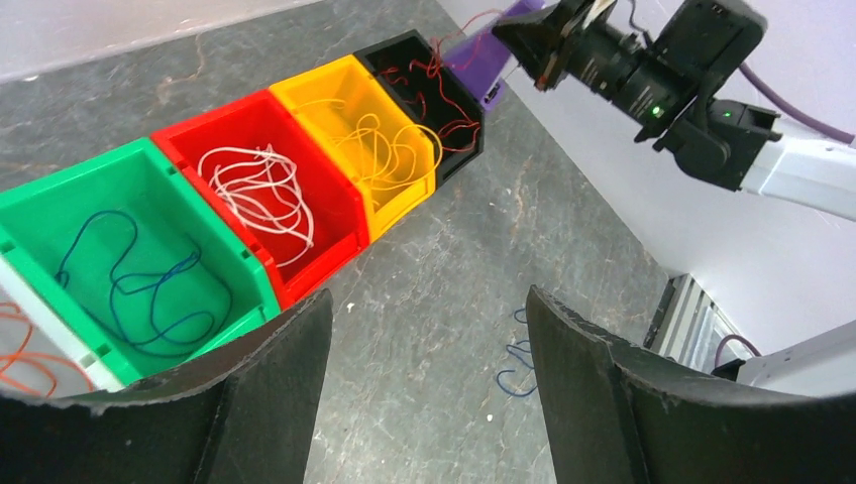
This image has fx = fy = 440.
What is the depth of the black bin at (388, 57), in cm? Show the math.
Actual size ≈ 18.5 cm
Edges: (391, 38), (469, 162)
Apparent size = √((469 − 391)² + (162 − 38)²) = 146 px
Distance from the camera = focal length × actual size / apparent size = 440 × 18.5 / 146 = 55.8 cm
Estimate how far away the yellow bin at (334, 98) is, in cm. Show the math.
Actual size ≈ 18.4 cm
Edges: (320, 66), (414, 207)
Apparent size = √((414 − 320)² + (207 − 66)²) = 169 px
Distance from the camera = focal length × actual size / apparent size = 440 × 18.4 / 169 = 47.9 cm
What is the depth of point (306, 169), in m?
0.439
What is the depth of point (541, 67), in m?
0.450
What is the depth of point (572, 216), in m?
0.715
